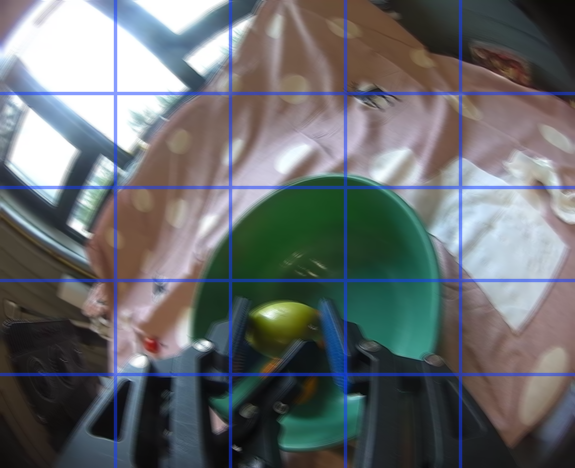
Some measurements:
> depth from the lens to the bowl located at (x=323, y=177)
17.1 centimetres
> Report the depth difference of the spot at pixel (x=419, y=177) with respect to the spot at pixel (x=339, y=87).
-14.1 centimetres
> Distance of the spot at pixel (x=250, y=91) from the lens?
42.7 centimetres
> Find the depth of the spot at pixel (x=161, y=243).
51.3 centimetres
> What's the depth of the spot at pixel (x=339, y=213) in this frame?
18.9 centimetres
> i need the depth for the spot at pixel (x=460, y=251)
15.2 centimetres
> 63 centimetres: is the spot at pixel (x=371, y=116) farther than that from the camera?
No
